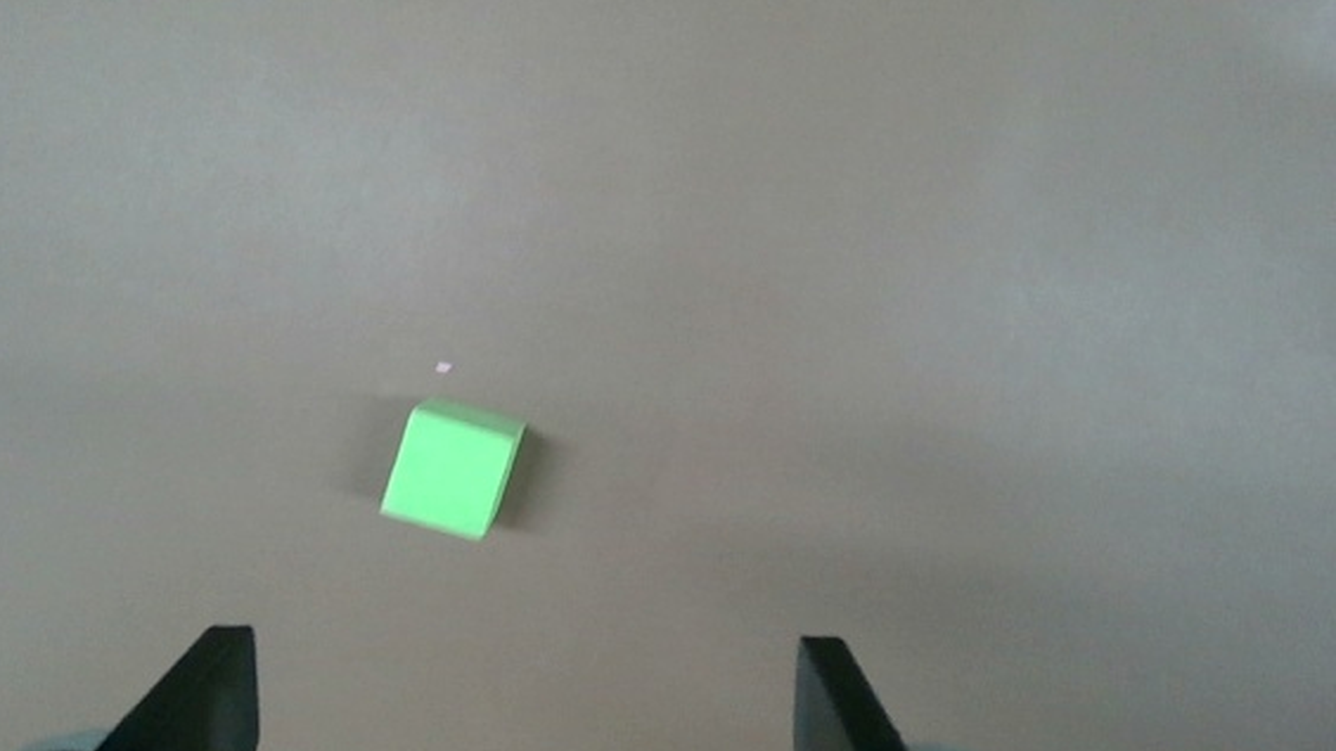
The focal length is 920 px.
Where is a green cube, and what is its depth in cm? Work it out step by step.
Pixel: (460, 448)
Opposite edges: (398, 450), (505, 484)
Apparent size = √((505 - 398)² + (484 - 450)²) = 112 px
True size ≈ 6.1 cm
Depth = focal length · true size / apparent size = 920 · 6.1 / 112 = 50.1 cm
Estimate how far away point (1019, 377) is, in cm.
55.0
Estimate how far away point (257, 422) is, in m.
0.567
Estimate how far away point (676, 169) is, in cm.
55.2
